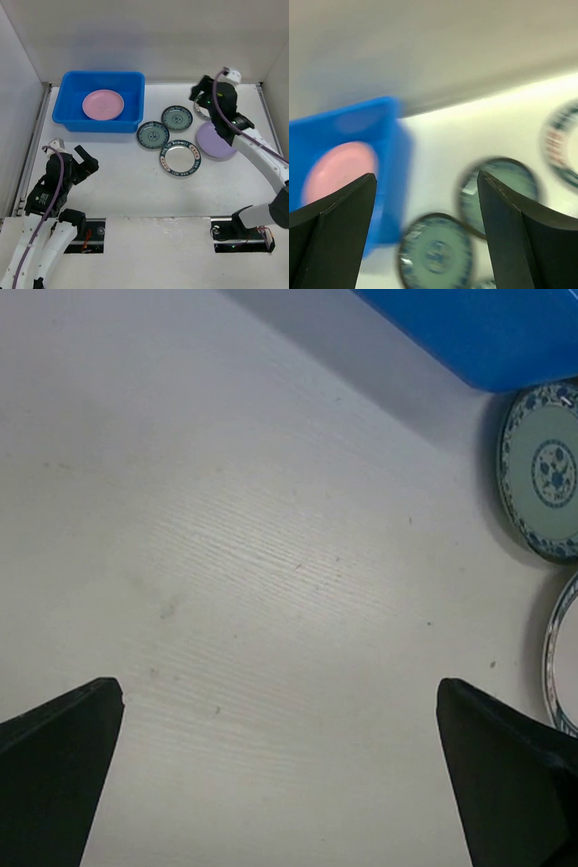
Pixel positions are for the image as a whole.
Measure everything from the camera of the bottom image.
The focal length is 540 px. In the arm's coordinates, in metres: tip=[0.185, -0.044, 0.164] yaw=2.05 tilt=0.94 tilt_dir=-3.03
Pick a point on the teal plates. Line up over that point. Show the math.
Teal plates: pixel (556, 468)
Where the gripper would land: (167, 648)
Gap right in the image ≈ 0.304 m
Gap up in the image ≈ 0.129 m
Image right, in the arm's axes = (cos(yaw), sin(yaw)) = (cos(2.05), sin(2.05)) = (-0.461, 0.887)
Image up, in the arm's axes = (-sin(yaw), cos(yaw)) = (-0.887, -0.461)
Move = gap right · image right + gap up · image up = 0.304 · (-0.461, 0.887) + 0.129 · (-0.887, -0.461) = (-0.255, 0.210) m
Goal = tip + move = (0.185, -0.044) + (-0.255, 0.210) = (-0.070, 0.166) m
Length of the move = √((-0.255)² + 0.210²) = 0.330 m
Lined up to begin with (within 0.02 m)? 0.330 ≥ 0.02, so no
